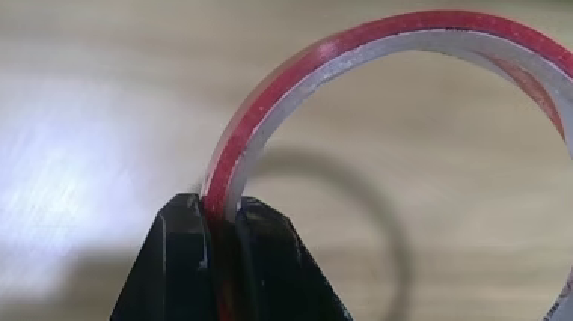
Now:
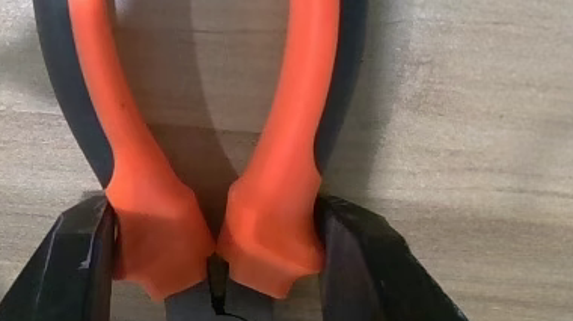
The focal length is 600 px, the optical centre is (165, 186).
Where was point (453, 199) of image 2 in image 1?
out of view
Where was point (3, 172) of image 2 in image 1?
out of view
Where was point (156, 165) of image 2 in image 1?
out of view
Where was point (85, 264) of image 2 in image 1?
on the gripper
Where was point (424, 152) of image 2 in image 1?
out of view
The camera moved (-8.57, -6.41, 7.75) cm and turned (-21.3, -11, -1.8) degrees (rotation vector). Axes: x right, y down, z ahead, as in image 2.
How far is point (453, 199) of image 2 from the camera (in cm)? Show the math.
In image 1: out of view, so can't triangulate
Depth ≈ 11.8 cm
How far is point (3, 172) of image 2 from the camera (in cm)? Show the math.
In image 1: out of view, so can't triangulate
Depth ≈ 12.3 cm
